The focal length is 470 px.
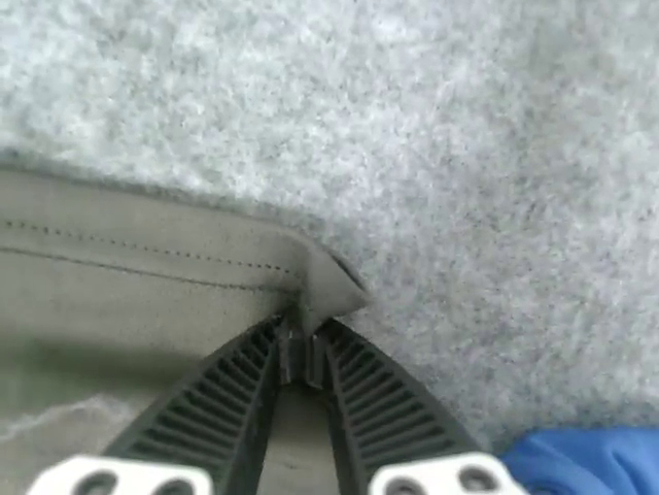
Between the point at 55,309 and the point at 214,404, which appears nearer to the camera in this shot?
the point at 214,404

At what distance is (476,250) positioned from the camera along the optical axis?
13.3 cm

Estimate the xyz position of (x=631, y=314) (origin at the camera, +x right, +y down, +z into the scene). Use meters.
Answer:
(0.092, 0.021, 0.141)

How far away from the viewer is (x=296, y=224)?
0.126 metres

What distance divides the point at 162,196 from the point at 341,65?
5.7cm

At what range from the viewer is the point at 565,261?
0.136 m

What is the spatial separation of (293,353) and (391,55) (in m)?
0.082

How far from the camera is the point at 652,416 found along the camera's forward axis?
5.76 inches

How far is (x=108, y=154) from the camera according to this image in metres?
0.120

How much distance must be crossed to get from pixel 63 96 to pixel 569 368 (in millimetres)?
159

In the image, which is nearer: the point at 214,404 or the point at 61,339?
the point at 214,404

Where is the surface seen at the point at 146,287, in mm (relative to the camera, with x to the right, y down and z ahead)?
(-46, 11, 120)

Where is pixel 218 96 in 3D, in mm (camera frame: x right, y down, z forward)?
(-27, -37, 120)

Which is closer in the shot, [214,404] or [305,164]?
[214,404]

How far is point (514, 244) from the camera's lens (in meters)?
0.134

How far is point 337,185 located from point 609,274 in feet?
0.278

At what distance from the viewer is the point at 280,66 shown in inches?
4.73

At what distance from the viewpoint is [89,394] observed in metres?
0.123

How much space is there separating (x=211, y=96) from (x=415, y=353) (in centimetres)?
9.0

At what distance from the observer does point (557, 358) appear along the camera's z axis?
140mm

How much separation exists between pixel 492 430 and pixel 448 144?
3.39 inches
